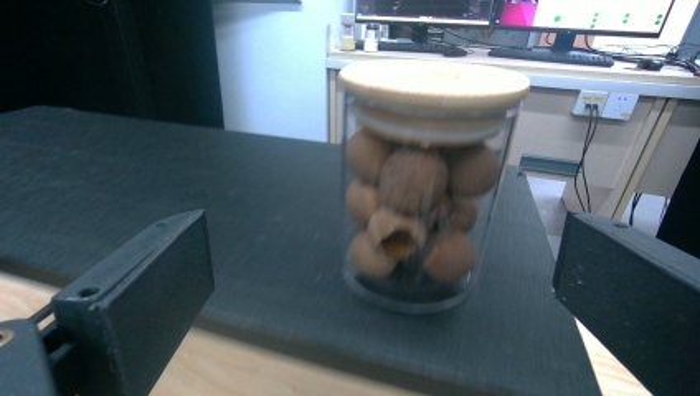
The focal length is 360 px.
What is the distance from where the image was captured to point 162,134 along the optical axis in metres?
0.368

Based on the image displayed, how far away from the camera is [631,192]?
4.422 ft

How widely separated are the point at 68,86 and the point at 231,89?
59.2cm

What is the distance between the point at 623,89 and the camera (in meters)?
1.184

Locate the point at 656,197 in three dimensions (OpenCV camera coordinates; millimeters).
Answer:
(1166, -2, 1353)

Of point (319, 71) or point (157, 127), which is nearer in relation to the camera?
point (157, 127)

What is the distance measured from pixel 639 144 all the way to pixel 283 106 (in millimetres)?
1376

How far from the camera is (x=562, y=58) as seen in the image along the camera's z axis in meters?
1.330

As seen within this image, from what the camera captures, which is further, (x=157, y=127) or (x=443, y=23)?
(x=443, y=23)

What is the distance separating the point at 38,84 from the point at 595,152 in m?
2.013

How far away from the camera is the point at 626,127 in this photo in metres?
1.247

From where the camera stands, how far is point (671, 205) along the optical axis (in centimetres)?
109.9

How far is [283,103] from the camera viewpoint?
1.574 meters

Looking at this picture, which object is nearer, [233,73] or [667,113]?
[667,113]

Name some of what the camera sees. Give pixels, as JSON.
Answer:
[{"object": "jar", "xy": [425, 190]}]

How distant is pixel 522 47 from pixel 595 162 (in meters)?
0.574

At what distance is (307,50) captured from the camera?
1.437 meters

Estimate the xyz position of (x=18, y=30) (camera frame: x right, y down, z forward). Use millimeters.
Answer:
(-1078, -546, 1168)
